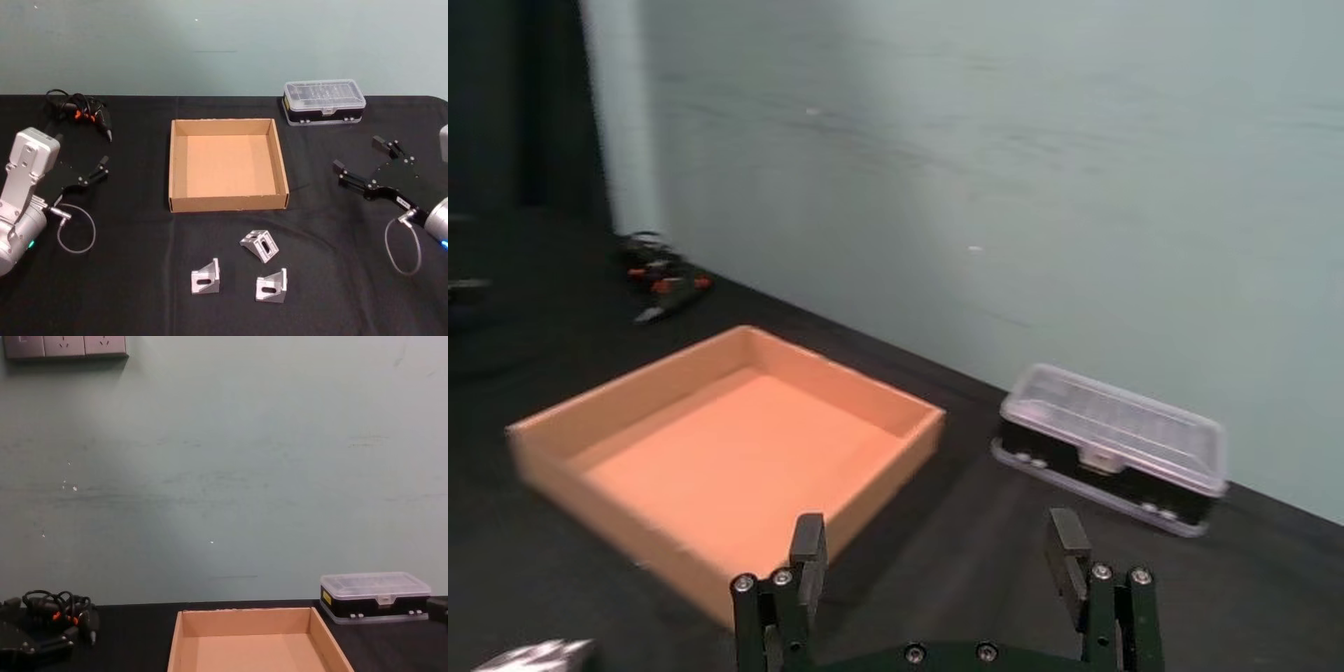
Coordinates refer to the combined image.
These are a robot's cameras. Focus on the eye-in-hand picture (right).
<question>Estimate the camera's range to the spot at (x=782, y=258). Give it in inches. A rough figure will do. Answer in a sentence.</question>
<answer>I'd say 40 inches.</answer>
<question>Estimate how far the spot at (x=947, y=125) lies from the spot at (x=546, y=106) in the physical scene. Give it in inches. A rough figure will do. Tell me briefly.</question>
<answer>About 26 inches apart.</answer>
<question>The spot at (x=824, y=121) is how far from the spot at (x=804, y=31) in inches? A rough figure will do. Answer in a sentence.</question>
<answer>My estimate is 5 inches.</answer>
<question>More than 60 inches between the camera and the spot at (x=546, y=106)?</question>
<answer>no</answer>
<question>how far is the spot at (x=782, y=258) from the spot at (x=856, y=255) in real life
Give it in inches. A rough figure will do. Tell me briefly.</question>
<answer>7 inches or so.</answer>
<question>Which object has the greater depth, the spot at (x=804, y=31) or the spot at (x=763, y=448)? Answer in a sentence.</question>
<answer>The spot at (x=804, y=31), it's more distant.</answer>
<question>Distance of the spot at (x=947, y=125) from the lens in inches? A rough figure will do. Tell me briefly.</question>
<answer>Close to 30 inches.</answer>
